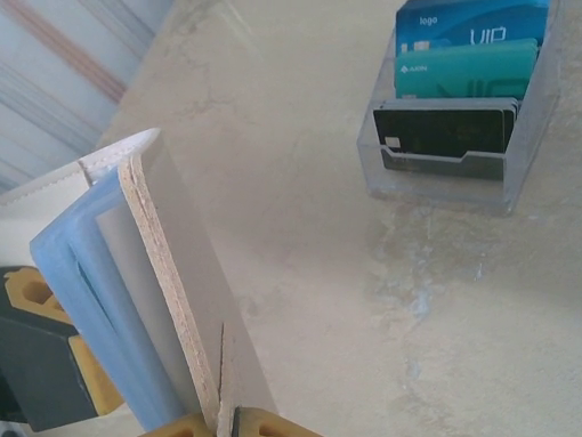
What size is the teal credit card at (495, 70) along its longest edge?
Answer: close to 85 millimeters
